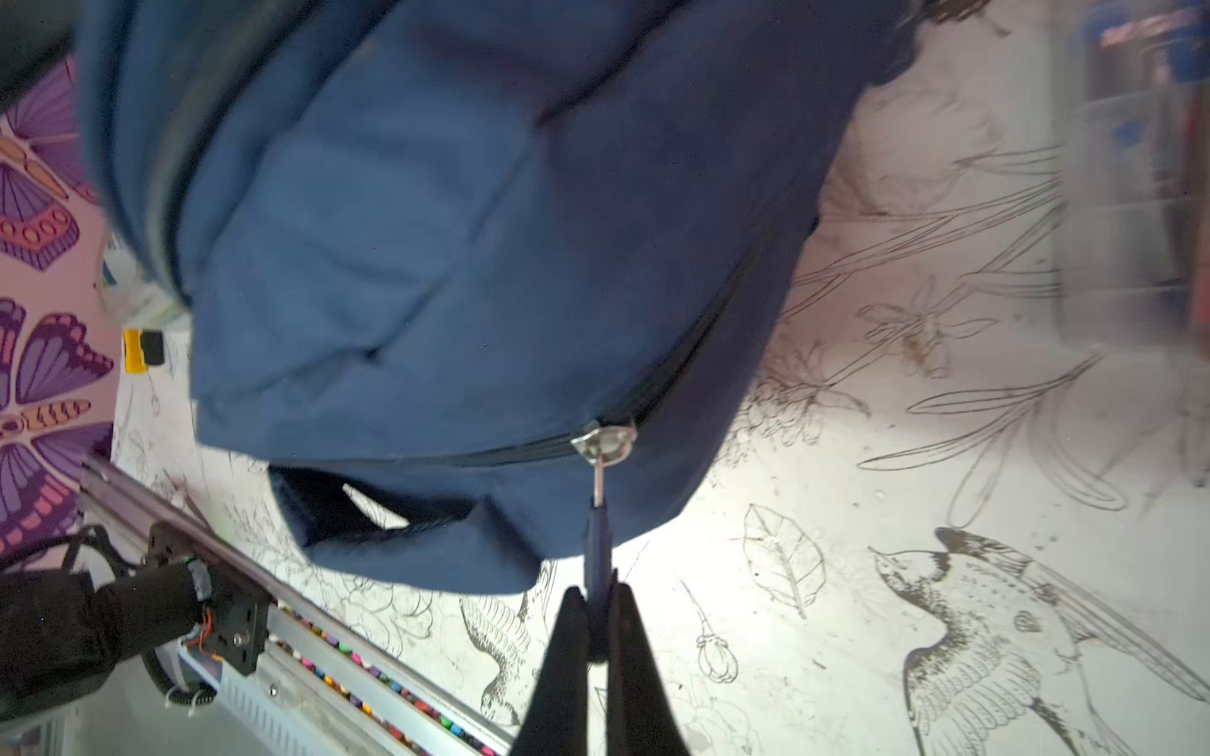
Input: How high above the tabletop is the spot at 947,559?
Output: Approx. 0.000 meters.
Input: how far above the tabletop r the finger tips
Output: Approx. 0.134 meters.
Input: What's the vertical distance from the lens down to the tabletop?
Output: Approx. 0.219 meters.
